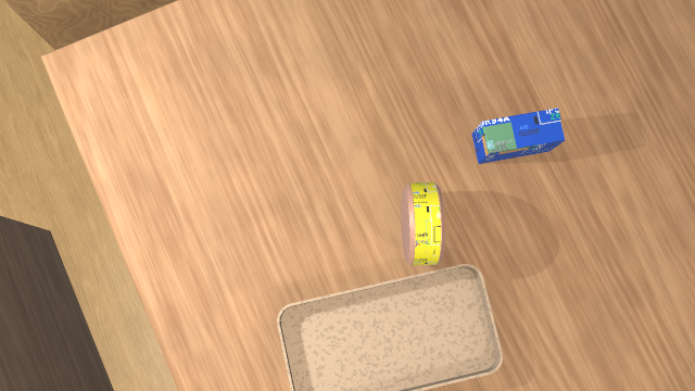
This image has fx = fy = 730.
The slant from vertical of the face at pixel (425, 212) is 82 deg.
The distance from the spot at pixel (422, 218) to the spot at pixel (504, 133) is 13 centimeters.
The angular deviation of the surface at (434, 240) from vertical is 60 deg.
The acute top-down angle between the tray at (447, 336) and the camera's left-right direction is 13 deg.
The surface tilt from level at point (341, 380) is 0 deg.
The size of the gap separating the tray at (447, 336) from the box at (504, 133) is 11 centimeters.
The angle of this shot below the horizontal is 81 deg.
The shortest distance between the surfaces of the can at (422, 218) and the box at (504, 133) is 6 centimeters.
